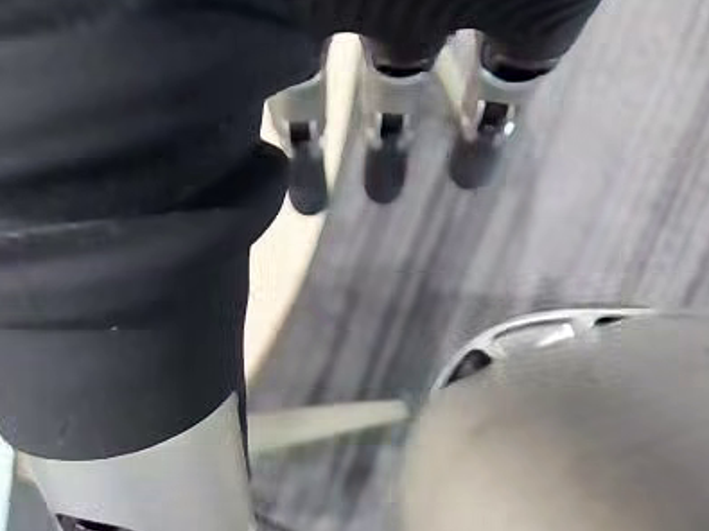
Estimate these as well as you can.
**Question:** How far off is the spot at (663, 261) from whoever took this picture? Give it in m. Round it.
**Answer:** 0.54 m

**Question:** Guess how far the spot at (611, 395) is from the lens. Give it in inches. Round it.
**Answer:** 4 in

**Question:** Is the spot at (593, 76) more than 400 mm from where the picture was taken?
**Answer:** Yep

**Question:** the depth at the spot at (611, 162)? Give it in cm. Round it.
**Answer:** 56 cm

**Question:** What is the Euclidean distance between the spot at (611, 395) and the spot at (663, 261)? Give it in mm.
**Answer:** 514 mm

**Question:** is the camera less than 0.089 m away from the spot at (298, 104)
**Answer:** Nope

